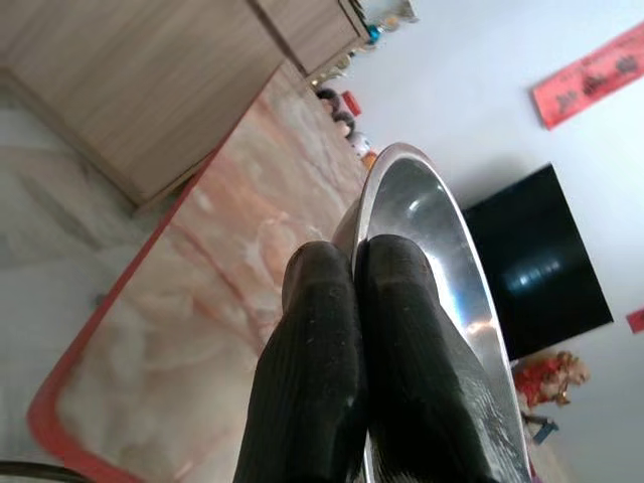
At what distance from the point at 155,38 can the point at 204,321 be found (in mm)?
897

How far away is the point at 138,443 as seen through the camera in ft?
0.601

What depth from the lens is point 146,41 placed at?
921mm

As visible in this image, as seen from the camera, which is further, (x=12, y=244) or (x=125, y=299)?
(x=12, y=244)

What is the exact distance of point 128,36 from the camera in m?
0.913

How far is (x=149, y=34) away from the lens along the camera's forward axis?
2.997ft

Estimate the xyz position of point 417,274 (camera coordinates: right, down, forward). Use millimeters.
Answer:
(18, 6, 83)

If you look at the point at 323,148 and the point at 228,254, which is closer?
the point at 228,254

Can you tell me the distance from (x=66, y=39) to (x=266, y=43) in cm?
45.7

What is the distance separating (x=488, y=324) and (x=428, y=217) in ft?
0.241

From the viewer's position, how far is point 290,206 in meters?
0.465

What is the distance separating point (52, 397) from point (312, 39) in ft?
3.097

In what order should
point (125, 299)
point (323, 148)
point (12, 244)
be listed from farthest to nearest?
point (12, 244), point (323, 148), point (125, 299)

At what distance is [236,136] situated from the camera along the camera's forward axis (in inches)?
17.15

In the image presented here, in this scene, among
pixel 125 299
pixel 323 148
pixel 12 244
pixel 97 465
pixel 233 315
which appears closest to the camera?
pixel 97 465

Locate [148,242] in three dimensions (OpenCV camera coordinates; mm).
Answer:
(-120, -2, 269)

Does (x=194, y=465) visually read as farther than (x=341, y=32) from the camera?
No

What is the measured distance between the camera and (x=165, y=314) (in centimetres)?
24.0

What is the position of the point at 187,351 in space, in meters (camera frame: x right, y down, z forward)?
(-0.084, 0.063, 0.240)

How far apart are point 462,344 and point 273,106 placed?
0.571 meters

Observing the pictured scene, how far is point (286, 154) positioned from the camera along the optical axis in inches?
21.03

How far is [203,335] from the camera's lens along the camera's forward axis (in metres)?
0.258

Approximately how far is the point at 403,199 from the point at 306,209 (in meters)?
0.313
